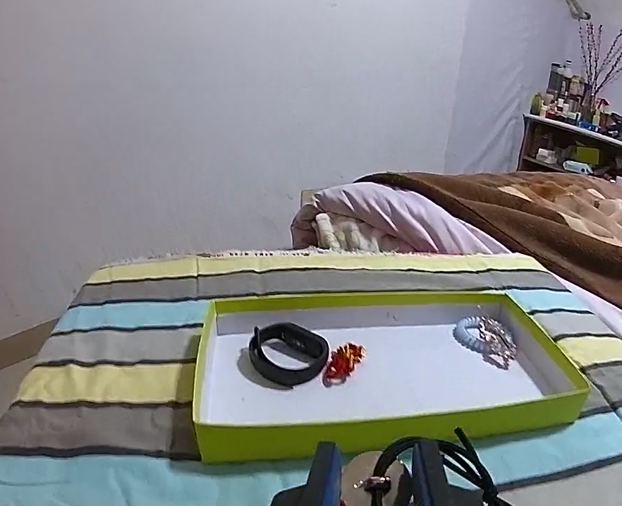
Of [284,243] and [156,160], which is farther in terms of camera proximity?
[284,243]

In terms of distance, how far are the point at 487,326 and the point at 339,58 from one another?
1345 millimetres

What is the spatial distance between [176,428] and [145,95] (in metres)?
1.135

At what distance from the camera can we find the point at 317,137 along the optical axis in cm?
154.5

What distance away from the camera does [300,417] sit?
27.7 cm

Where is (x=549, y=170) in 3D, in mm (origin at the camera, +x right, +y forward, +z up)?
(1341, 2222, 537)

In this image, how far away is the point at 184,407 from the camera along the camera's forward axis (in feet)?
0.942

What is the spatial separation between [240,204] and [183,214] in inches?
8.13

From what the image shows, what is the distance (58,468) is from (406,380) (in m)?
0.264

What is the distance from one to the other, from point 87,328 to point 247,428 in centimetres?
23.5

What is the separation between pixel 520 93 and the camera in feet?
7.026

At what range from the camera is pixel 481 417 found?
0.810 ft

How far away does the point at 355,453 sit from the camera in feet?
0.818

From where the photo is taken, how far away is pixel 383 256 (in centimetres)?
53.2

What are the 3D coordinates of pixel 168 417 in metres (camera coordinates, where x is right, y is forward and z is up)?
(-0.102, 0.275, -0.109)

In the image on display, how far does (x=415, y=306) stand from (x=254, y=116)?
3.775ft

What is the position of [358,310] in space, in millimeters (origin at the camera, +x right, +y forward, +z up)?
(42, 382, -51)

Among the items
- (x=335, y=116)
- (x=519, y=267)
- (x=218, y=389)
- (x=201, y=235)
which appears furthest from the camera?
(x=335, y=116)

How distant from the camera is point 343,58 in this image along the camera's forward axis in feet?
4.846

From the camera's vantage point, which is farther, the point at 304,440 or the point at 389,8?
the point at 389,8

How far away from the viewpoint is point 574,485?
0.216m

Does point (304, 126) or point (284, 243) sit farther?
point (284, 243)

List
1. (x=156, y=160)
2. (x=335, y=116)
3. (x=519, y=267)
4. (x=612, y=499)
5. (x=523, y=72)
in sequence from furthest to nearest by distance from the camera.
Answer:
(x=523, y=72)
(x=335, y=116)
(x=156, y=160)
(x=519, y=267)
(x=612, y=499)
